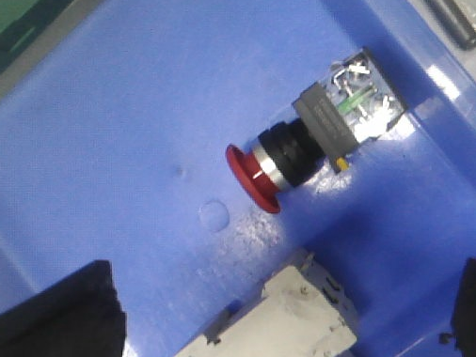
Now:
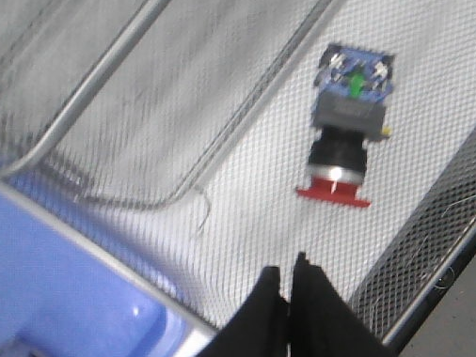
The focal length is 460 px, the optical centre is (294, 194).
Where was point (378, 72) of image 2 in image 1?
moved
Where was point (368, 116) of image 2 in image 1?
moved
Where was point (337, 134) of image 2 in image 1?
moved
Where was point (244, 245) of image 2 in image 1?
out of view
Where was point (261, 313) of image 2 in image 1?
on the gripper
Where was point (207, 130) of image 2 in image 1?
out of view
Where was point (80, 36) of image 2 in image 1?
out of view
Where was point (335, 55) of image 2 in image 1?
moved
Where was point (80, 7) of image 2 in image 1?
out of view
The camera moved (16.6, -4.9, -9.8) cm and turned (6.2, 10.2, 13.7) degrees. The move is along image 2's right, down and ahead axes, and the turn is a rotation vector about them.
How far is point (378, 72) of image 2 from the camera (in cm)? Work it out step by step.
Same point in image 1: it moved, so can't triangulate
Depth by eye ~ 21.4 cm
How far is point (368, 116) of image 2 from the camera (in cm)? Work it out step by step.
Same point in image 1: it moved, so can't triangulate
Depth by eye ~ 21.3 cm
